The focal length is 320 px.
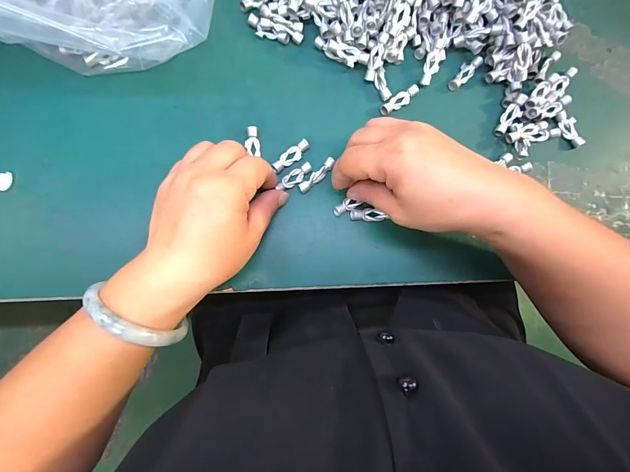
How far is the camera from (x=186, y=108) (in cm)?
27.4

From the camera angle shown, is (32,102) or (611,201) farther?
(611,201)

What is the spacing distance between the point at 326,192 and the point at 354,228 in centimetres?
3.9

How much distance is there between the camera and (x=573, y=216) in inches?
8.46

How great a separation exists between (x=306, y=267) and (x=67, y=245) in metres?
0.192

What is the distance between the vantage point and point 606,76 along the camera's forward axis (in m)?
0.304

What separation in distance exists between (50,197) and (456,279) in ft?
1.133

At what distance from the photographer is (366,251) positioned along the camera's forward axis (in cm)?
27.7

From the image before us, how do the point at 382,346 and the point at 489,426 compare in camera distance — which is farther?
the point at 382,346

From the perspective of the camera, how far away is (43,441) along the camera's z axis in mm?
188

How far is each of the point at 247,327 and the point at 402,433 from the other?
18.8cm

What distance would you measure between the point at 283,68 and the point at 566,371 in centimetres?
29.8

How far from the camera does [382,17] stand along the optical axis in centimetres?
27.7

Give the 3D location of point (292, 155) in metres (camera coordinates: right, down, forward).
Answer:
(-0.019, -0.069, 0.276)

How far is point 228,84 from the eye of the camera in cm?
27.8

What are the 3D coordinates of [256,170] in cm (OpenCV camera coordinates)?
(-4.0, -4.5, 22.0)

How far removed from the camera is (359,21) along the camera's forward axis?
266 mm

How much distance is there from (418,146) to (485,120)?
0.139 metres

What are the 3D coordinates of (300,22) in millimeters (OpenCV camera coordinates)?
(-12, -186, 281)

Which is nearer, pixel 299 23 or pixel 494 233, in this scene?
pixel 494 233

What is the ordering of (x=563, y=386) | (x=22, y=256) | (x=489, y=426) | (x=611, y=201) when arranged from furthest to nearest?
(x=611, y=201)
(x=22, y=256)
(x=563, y=386)
(x=489, y=426)

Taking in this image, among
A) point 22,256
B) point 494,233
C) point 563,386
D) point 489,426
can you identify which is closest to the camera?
point 489,426

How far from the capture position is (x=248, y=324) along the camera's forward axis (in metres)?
0.308
